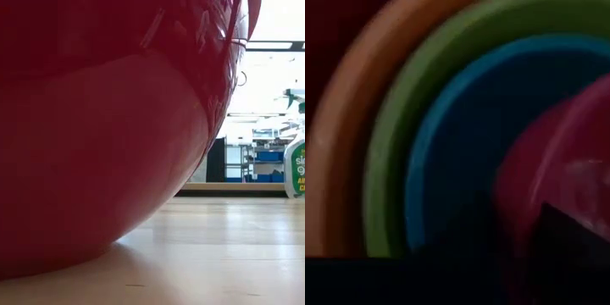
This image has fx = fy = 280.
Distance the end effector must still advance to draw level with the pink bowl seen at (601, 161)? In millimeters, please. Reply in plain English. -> Looks like 26 millimetres.
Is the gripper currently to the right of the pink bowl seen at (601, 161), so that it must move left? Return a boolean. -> false
